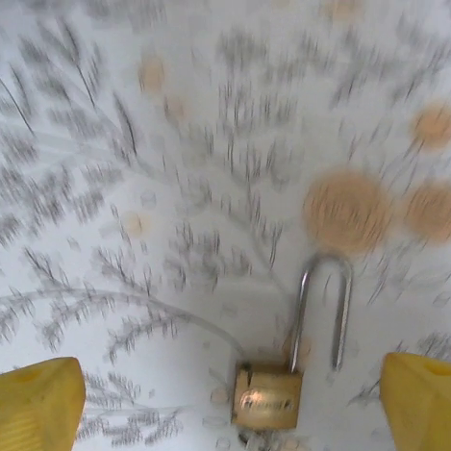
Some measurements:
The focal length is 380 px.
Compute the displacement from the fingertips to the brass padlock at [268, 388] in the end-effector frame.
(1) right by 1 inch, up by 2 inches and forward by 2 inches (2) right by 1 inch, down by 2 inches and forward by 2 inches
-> (2) right by 1 inch, down by 2 inches and forward by 2 inches
